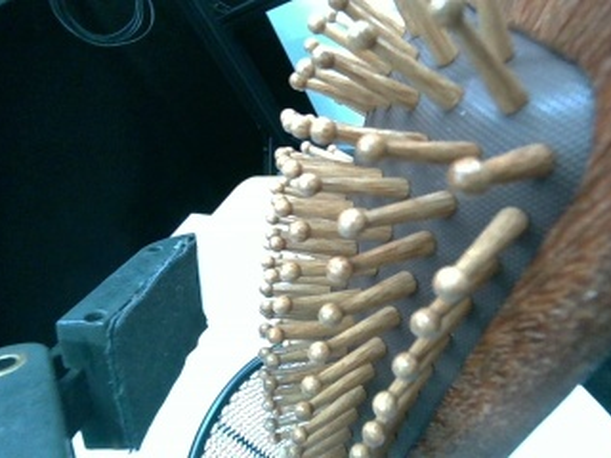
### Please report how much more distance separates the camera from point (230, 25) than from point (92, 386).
1180 millimeters behind.

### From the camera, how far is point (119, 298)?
Roughly 72 millimeters.

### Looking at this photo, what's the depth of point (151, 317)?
Estimated at 76 millimeters.

